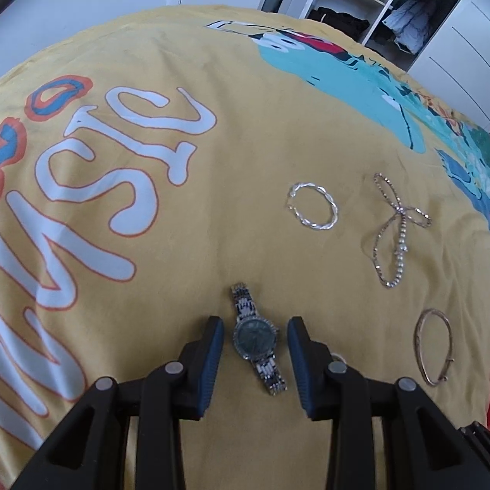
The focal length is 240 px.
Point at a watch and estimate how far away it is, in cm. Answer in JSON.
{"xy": [257, 341], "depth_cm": 11.2}
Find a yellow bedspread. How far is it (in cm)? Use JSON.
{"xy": [182, 271], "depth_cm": 11.5}
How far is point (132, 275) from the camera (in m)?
0.104
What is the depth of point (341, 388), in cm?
6.7
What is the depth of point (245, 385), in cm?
10.3
